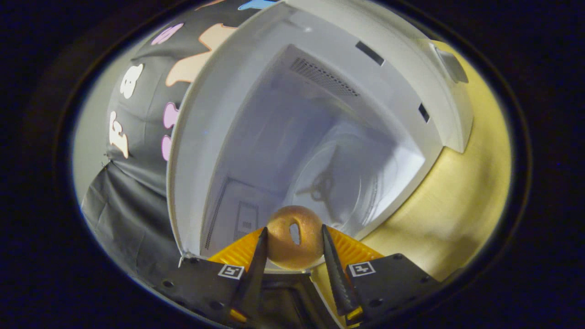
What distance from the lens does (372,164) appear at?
7.15 inches

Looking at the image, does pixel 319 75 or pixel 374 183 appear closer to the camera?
pixel 319 75

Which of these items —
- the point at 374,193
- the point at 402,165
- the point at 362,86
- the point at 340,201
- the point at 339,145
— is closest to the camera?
the point at 362,86

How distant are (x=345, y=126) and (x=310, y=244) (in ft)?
0.782

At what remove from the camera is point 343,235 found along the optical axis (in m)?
0.108

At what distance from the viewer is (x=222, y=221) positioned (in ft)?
0.720

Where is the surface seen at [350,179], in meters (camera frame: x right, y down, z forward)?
(0.084, 0.020, 0.204)

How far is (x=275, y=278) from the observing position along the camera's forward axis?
195 mm

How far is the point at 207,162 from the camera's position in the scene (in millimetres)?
76

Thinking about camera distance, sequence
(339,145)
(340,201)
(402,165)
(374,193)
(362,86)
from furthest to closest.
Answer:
1. (339,145)
2. (340,201)
3. (374,193)
4. (402,165)
5. (362,86)

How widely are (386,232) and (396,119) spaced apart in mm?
170

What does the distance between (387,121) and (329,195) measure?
0.156m

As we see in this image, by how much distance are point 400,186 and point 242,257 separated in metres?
0.172

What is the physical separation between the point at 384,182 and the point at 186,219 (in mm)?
218

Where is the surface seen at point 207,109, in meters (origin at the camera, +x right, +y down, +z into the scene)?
(-0.044, -0.034, 0.060)

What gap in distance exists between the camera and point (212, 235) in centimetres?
17.8

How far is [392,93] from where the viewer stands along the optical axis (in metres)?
0.073

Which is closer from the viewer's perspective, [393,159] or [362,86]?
[362,86]

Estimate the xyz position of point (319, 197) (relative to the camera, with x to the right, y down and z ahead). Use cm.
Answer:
(4.4, 5.7, 24.2)

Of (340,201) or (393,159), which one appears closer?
(393,159)

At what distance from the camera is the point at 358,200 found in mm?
176

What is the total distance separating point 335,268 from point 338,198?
14.7 centimetres

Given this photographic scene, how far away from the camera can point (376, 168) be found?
173 mm
